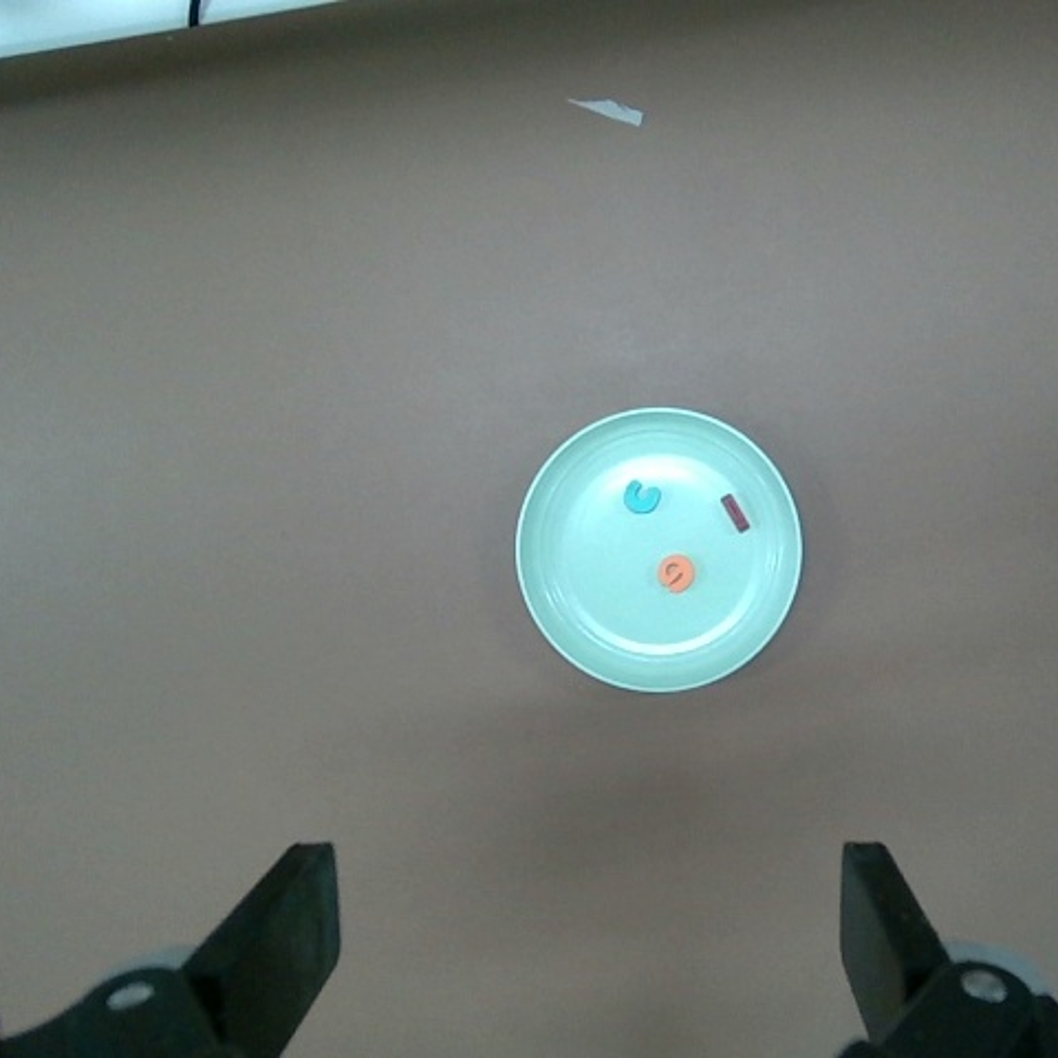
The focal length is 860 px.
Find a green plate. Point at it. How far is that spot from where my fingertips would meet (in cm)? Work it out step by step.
Where the fingertips would meet: at (592, 861), depth ≈ 16.4 cm
Green plate: at (651, 490), depth ≈ 60.6 cm
Forward = object depth - fingertip depth = 60.6 - 16.4 = 44.2 cm
Right of the fingertips ≈ 1.4 cm
Down from the fingertips ≈ -9.6 cm
Distance = √(forward² + right² + down²) = √(44.2² + 1.4² + (-9.6)²) = 45.3 cm
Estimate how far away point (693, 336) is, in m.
0.607
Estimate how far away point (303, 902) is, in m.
0.135
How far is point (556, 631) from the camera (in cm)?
60.0
